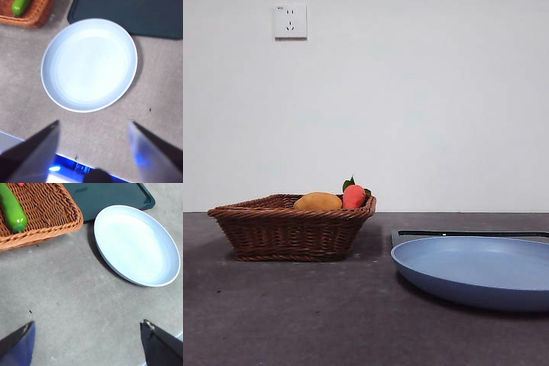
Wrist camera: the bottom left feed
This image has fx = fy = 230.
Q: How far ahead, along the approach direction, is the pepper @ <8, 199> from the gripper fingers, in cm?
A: Something like 28.4 centimetres.
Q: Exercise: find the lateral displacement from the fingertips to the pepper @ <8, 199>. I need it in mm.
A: 126 millimetres to the left.
